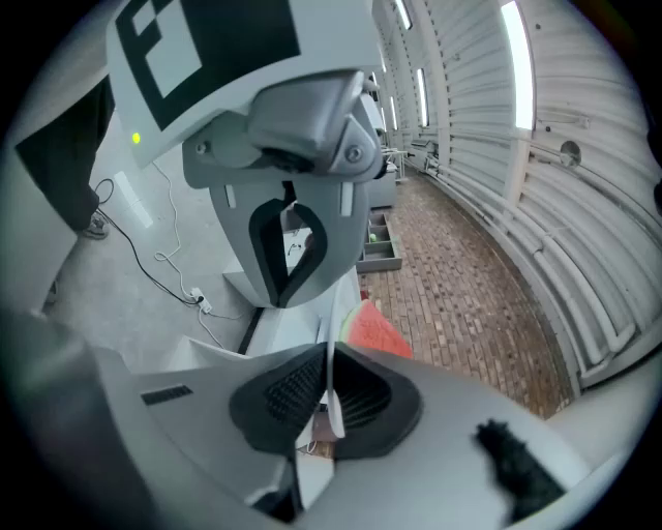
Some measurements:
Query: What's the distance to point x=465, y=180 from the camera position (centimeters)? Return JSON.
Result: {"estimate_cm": 157.7}
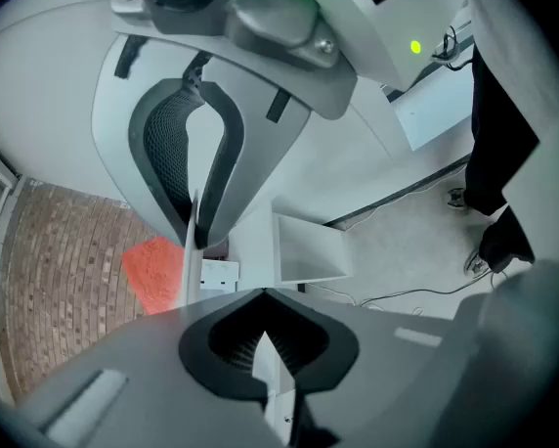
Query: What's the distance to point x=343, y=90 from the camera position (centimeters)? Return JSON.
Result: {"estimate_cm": 5.5}
